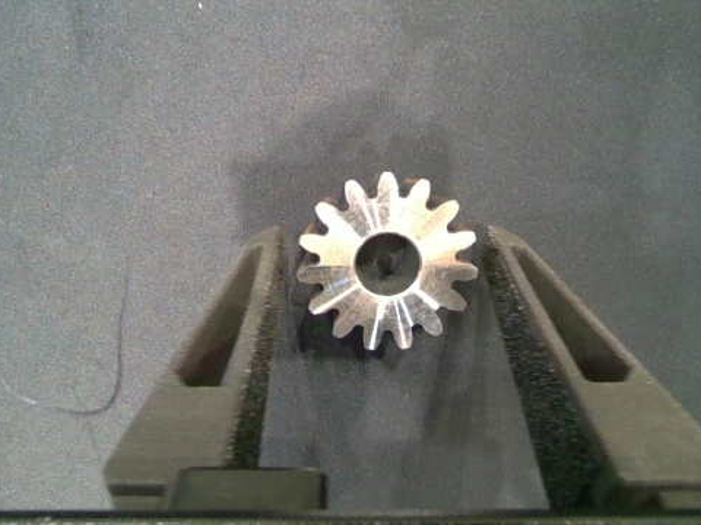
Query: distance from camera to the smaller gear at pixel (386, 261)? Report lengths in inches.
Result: 4.7 inches from the camera.
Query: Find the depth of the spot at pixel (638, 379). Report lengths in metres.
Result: It's about 0.077 metres away.
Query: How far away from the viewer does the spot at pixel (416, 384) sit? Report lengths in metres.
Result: Looks like 0.144 metres.
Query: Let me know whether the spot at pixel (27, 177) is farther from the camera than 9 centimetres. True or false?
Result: True
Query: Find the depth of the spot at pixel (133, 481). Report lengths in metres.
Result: Somewhere near 0.062 metres.
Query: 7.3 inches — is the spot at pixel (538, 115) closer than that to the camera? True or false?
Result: True
